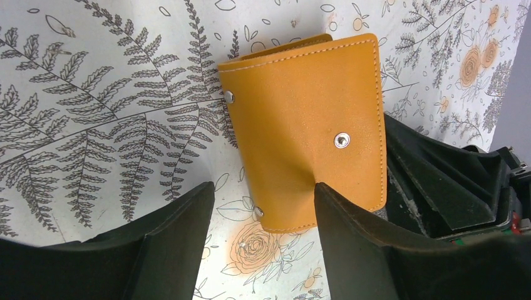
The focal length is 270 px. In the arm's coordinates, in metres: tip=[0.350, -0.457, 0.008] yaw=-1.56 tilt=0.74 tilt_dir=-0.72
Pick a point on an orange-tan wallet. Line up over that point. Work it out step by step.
Orange-tan wallet: at (307, 119)
Going straight down, the gripper lands at: (263, 186)
Error right in the picture ≈ 0.017 m
Error up in the picture ≈ 0.039 m
Picture right, in the arm's axes = (cos(yaw), sin(yaw)) = (cos(-1.56), sin(-1.56)) = (0.011, -1.000)
Picture up, in the arm's axes = (-sin(yaw), cos(yaw)) = (1.000, 0.011)
Move = error right · picture right + error up · picture up = 0.017 · (0.011, -1.000) + 0.039 · (1.000, 0.011) = (0.039, -0.017) m
Goal = tip + move = (0.350, -0.457) + (0.039, -0.017) = (0.389, -0.474) m
Distance to move = √(0.039² + (-0.017)²) = 0.043 m
Lined up before moving (within 0.02 m)? 0.043 ≥ 0.02, so no
